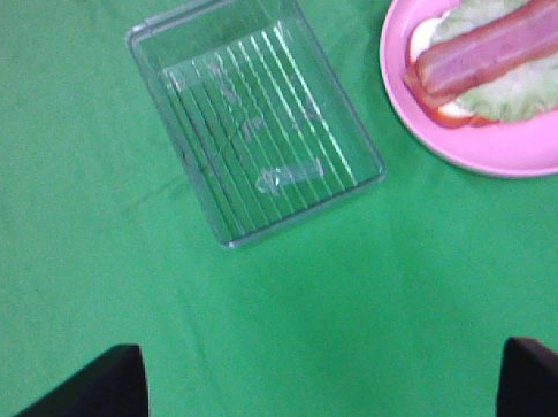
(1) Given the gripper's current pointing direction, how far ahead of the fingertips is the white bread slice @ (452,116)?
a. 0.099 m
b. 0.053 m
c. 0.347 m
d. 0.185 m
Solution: c. 0.347 m
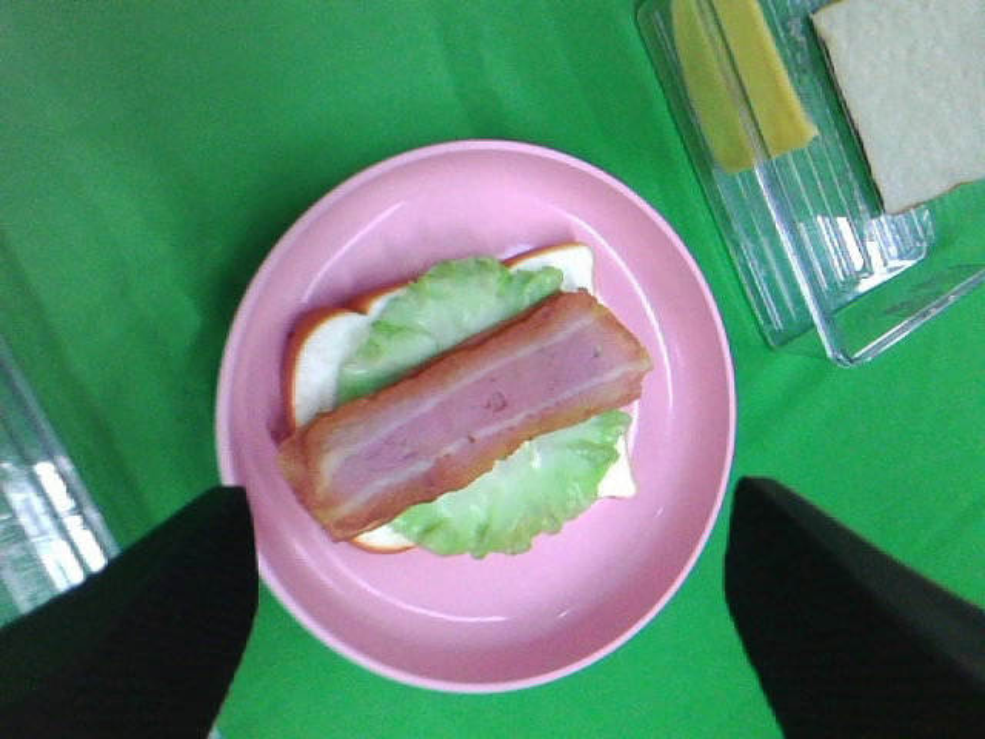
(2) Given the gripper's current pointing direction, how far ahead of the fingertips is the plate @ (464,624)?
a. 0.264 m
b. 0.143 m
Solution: b. 0.143 m
